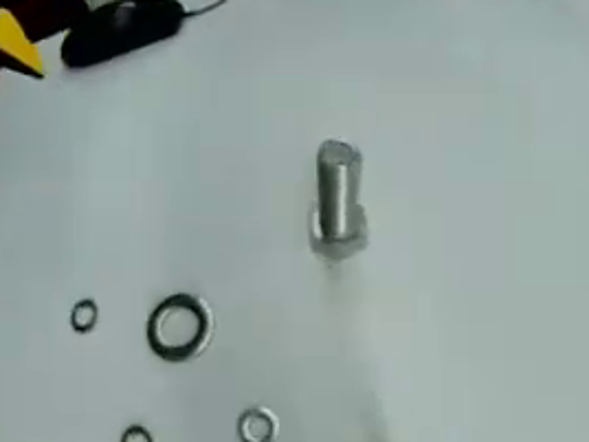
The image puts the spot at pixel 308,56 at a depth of 33.4 cm.
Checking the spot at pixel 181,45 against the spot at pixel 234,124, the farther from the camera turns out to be the spot at pixel 181,45.
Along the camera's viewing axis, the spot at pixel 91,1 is 90.4 cm out.
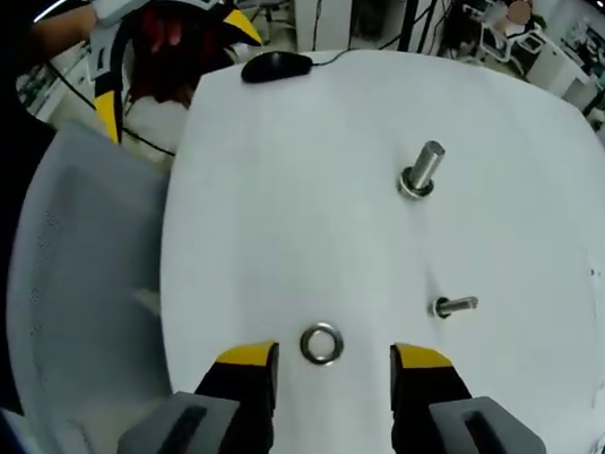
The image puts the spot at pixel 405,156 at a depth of 24.1 cm.
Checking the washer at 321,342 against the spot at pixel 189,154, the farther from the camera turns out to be the spot at pixel 189,154.
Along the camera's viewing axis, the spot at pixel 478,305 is 17.1 cm out.
